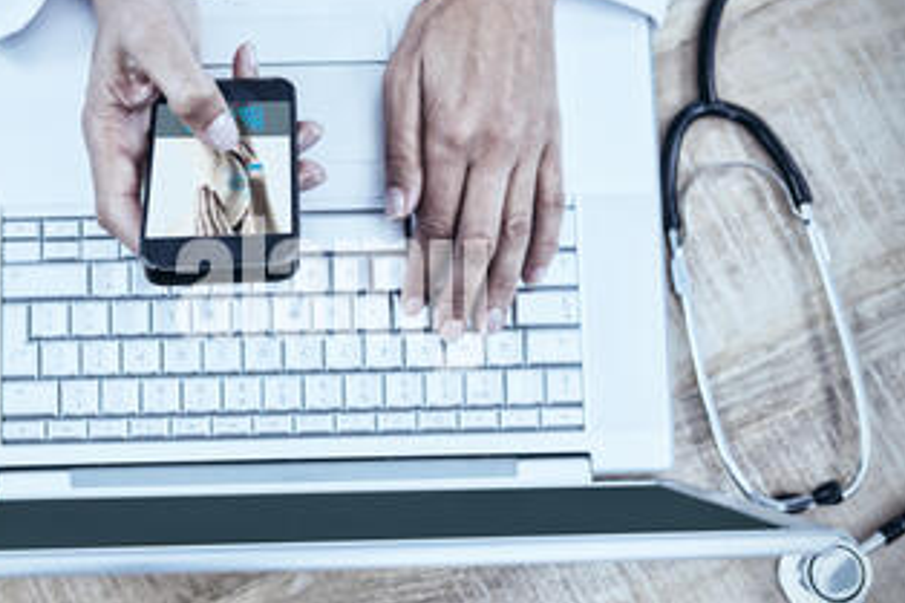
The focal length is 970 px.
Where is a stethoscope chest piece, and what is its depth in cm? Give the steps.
Location: (825, 581)
Opposite edges: (782, 587), (871, 578)
Size in pixels = √((871 − 782)² + (587 − 578)²) = 89 px
Physical size ≈ 4.2 cm
Distance = focal length × physical size / size in pixels = 970 × 4.2 / 89 = 45.8 cm
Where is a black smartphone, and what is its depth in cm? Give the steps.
Location: (223, 191)
Opposite edges: (183, 284), (269, 79)
Size in pixels = √((269 − 183)² + (284 − 79)²) = 222 px
Physical size ≈ 9.5 cm
Distance = focal length × physical size / size in pixels = 970 × 9.5 / 222 = 41.5 cm
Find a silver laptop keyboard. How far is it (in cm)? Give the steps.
Location: (266, 350)
Opposite edges: (7, 333), (577, 367)
Size in pixels = √((577 − 7)² + (367 − 333)²) = 571 px
Physical size ≈ 26.0 cm
Distance = focal length × physical size / size in pixels = 970 × 26.0 / 571 = 44.2 cm
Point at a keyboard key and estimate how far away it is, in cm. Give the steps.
Location: (44, 281)
Opposite edges: (4, 284), (87, 278)
Size in pixels = √((87 − 4)² + (284 − 278)²) = 83 px
Physical size ≈ 3.9 cm
Distance = focal length × physical size / size in pixels = 970 × 3.9 / 83 = 45.6 cm
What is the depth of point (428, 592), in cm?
47.0
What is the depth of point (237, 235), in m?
0.40
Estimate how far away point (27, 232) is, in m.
0.45
